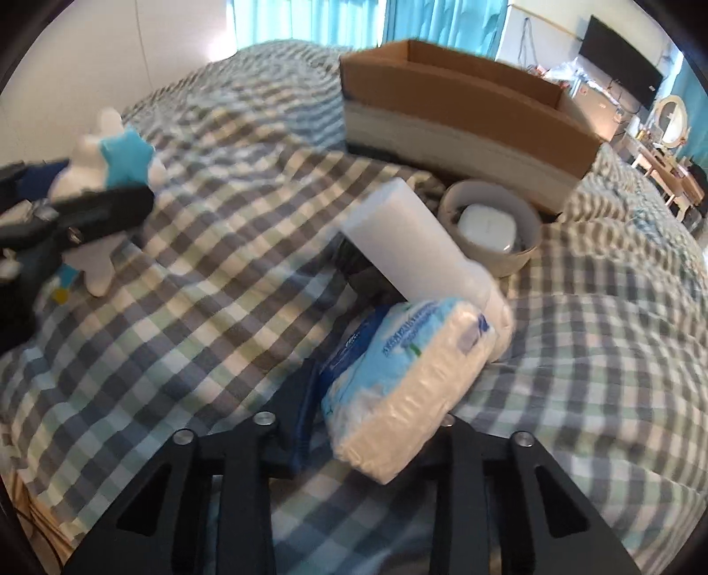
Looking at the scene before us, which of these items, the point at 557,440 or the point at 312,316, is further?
the point at 312,316

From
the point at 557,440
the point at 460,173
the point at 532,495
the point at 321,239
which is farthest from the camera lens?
the point at 460,173

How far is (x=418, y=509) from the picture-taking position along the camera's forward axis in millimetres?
66

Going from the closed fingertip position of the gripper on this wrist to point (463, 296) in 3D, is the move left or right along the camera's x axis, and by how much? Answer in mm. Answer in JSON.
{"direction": "right", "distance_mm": 44}

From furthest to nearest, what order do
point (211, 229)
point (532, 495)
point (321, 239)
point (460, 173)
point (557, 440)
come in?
point (460, 173), point (321, 239), point (211, 229), point (557, 440), point (532, 495)

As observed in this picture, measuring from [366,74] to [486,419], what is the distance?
238 mm

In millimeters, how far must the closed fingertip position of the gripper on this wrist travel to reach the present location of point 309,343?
29

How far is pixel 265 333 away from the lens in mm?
129

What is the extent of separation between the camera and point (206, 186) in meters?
0.13

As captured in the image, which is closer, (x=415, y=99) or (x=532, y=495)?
(x=532, y=495)

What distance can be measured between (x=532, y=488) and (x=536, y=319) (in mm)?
119

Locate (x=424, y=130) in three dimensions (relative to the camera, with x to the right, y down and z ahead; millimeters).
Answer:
(57, -134, 185)

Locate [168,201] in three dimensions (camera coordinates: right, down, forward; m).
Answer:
(-0.100, -0.052, 0.116)

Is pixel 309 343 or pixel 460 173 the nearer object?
pixel 309 343

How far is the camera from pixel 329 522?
0.06 metres

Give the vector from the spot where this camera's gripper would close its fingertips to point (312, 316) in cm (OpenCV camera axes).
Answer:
(-2.3, -2.6, 1.5)

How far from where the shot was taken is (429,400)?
0.218 feet

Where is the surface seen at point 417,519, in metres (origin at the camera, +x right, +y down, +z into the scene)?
(0.020, 0.069, 0.062)

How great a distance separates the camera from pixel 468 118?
0.523 feet

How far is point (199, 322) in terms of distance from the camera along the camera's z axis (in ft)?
0.36

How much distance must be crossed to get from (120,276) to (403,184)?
0.435 feet

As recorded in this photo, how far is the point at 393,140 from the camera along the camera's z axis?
0.679 ft

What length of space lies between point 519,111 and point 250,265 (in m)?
0.21

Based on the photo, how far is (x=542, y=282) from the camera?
0.17 metres

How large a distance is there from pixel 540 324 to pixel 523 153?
0.435ft

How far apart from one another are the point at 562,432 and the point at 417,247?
0.09 m

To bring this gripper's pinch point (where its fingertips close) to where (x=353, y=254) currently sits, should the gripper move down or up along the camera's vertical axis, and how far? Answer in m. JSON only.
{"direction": "up", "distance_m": 0.058}
